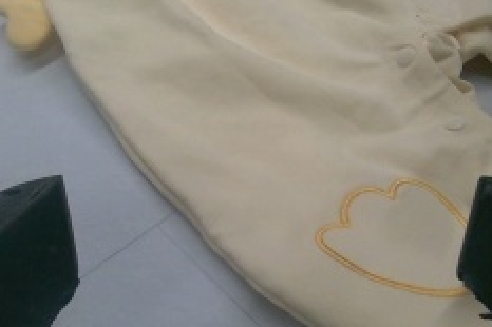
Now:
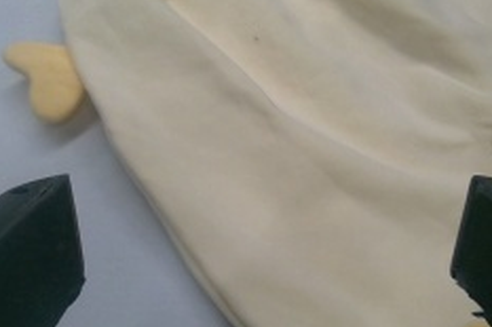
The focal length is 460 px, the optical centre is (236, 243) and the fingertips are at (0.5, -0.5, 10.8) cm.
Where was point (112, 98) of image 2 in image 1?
[76, 31]
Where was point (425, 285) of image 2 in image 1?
[328, 162]
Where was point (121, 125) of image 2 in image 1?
[81, 51]
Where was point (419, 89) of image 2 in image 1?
[341, 28]
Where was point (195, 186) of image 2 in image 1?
[139, 93]
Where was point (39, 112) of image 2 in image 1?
[13, 43]
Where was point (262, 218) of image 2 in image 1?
[195, 116]
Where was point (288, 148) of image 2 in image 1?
[220, 61]
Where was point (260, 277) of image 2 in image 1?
[187, 155]
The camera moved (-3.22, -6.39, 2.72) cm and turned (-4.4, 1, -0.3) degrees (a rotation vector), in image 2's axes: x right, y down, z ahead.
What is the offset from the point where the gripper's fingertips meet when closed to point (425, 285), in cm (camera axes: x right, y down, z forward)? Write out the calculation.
In image 1: (328, 162)
Lens distortion: small
Corrected for the turn = (328, 162) rotated by (4.4, -1, 0.3) degrees = (322, 126)
Shift in y = 126 - 285 = -159 px
Pixels from centre = 126 - 243 = -117 px
Depth = (focal length * move down - pixels from centre * move ahead) / shift = (460 * (-6.39) - (-117) * 2.72) / (-159) = (-2939.4 - (-318.24)) / (-159) = -2621.16 / (-159) = 16.5 cm
Right of the camera = (x - centre x) * depth / focal length = (425 - 236) * 16.5 / 460 = 6.8 cm
Down from the camera = (y - centre y) * depth / focal length = (285 - 243) * 16.5 / 460 = 1.5 cm
From the fingertips = (right, down, depth) - fingertips = (6.8, 1.5, 16.5) - (0.5, -0.5, 10.8) = (6.3, 2.0, 5.7) cm
Between the fingers? no
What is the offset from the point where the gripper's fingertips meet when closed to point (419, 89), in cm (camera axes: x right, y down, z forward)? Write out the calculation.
In image 1: (341, 28)
Lens distortion: small
Corrected for the turn = (341, 28) rotated by (4.4, -1, 0.3) degrees = (338, -15)
Shift in y = -15 - 89 = -104 px
Pixels from centre = -15 - 243 = -258 px
Depth = (focal length * move down - pixels from centre * move ahead) / shift = (460 * (-6.39) - (-258) * 2.72) / (-104) = (-2939.4 - (-701.76)) / (-104) = -2237.64 / (-104) = 21.5 cm
Right of the camera = (x - centre x) * depth / focal length = (419 - 236) * 21.5 / 460 = 8.6 cm
Down from the camera = (y - centre y) * depth / focal length = (89 - 243) * 21.5 / 460 = -7.2 cm
From the fingertips = (right, down, depth) - fingertips = (8.6, -7.2, 21.5) - (0.5, -0.5, 10.8) = (8.1, -6.7, 10.7) cm
Between the fingers? no
